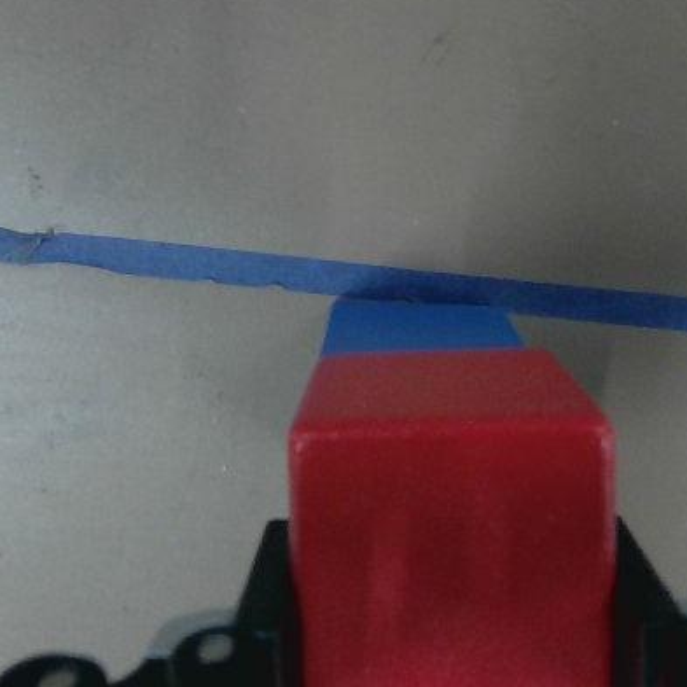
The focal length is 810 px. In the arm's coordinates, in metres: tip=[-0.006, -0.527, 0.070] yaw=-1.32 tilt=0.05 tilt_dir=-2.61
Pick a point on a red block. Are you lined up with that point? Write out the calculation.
Red block: pixel (448, 511)
Going straight down, the gripper lands at: (440, 560)
Offset right in the picture ~ -0.001 m
Offset up in the picture ~ 0.022 m
Picture right, in the arm's axes = (cos(yaw), sin(yaw)) = (cos(-1.32), sin(-1.32)) = (0.248, -0.969)
Picture up, in the arm's axes = (-sin(yaw), cos(yaw)) = (0.969, 0.248)
Move = offset right * picture right + offset up * picture up = -0.001 * (0.248, -0.969) + 0.022 * (0.969, 0.248) = (0.021, 0.006) m
Goal = tip + move = (-0.006, -0.527) + (0.021, 0.006) = (0.015, -0.521) m
Length of the move = sqrt(0.021**2 + 0.006**2) = 0.022 m
Lined up (within 0.02 m)? 0.022 >= 0.02, so no
